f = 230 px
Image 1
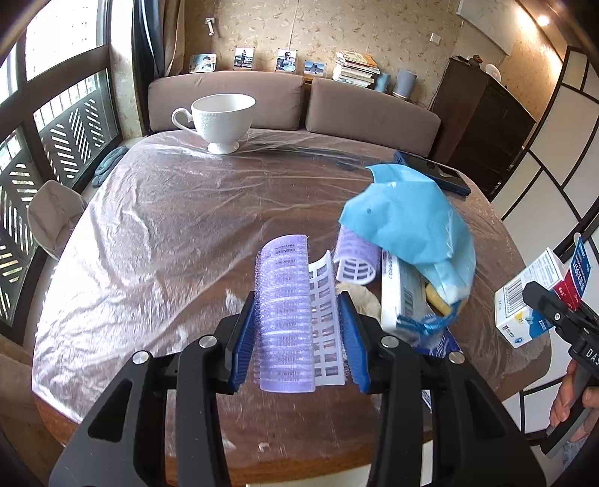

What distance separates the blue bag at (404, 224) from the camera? Approx. 140 mm
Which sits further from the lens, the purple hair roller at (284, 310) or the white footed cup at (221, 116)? The white footed cup
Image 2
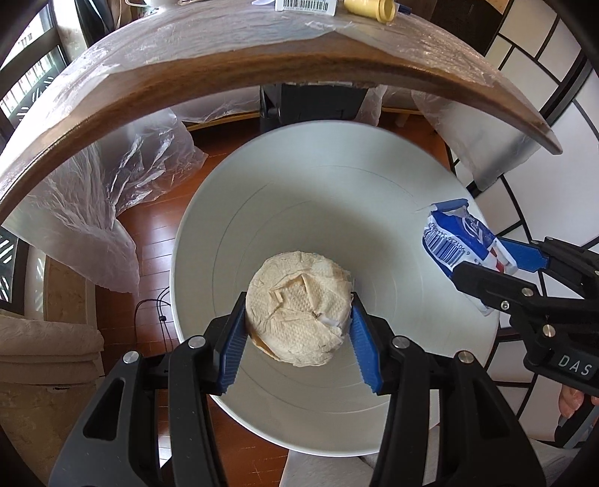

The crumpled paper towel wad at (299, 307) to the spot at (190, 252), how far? Approx. 97 mm
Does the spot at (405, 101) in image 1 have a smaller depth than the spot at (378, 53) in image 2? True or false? False
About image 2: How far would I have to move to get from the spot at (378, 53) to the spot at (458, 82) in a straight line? Approx. 56 mm
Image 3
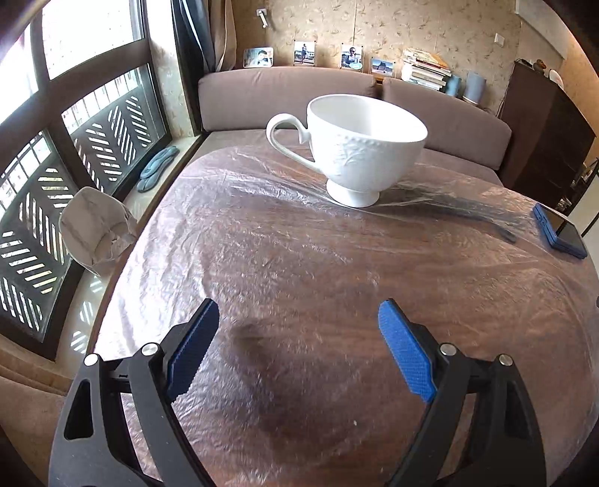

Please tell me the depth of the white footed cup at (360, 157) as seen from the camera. Approx. 121 mm
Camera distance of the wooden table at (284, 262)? Approx. 145 mm
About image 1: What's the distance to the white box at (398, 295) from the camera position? Approx. 143 mm
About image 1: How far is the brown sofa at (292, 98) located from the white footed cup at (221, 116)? Approx. 1098 mm
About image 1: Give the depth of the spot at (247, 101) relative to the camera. Approx. 261 mm
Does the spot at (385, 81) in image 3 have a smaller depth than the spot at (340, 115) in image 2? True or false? False
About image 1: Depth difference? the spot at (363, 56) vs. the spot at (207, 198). Approx. 869 mm
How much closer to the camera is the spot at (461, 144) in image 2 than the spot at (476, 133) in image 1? 746 mm
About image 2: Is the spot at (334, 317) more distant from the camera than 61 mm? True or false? True
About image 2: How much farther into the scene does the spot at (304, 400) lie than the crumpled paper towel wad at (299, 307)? Approx. 53 mm
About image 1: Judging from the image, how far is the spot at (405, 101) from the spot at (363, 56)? Approx. 413 mm
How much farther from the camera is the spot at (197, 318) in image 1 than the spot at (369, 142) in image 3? 42 mm
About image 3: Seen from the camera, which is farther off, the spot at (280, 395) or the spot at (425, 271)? The spot at (425, 271)
